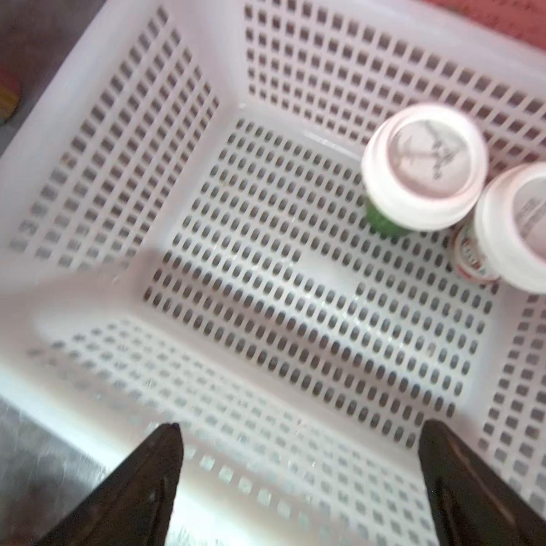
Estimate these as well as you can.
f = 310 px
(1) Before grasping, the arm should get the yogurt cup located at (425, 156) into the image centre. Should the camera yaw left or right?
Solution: right
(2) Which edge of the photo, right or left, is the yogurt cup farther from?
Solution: left
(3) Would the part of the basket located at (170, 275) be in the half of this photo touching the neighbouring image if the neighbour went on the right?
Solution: no
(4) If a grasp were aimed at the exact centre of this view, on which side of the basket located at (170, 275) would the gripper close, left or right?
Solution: right
